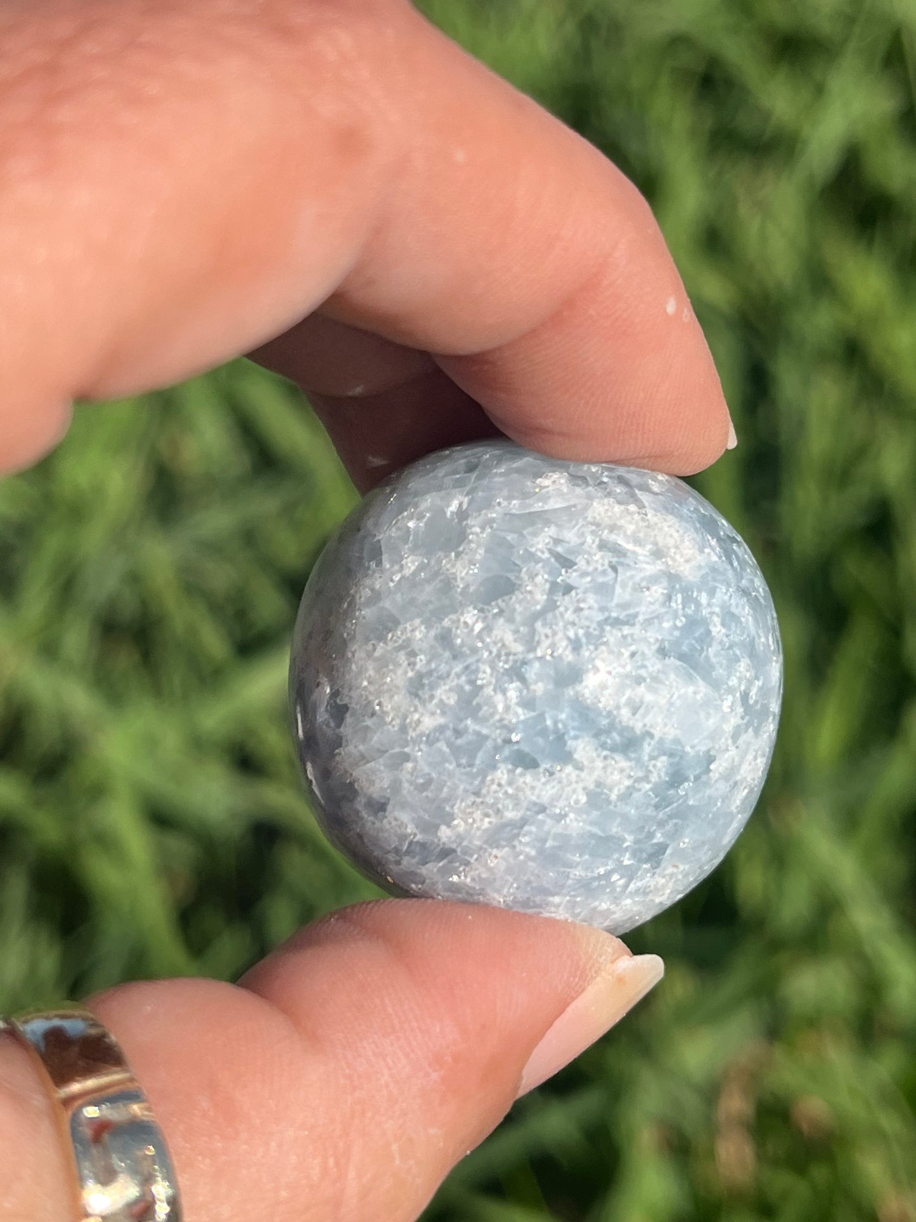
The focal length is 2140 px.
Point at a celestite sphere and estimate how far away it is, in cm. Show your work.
Pixel: (536, 683)
Endpoints: (302, 610), (767, 756)
Span in pixels = sqrt((767 - 302)^2 + (756 - 610)^2) = 487 px
Physical span: about 3.8 cm
Distance from the camera = focal length * physical span / span in pixels = 2140 * 3.8 / 487 = 16.7 cm
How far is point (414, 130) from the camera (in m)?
0.167
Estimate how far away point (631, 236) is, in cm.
18.3
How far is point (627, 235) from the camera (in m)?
0.182
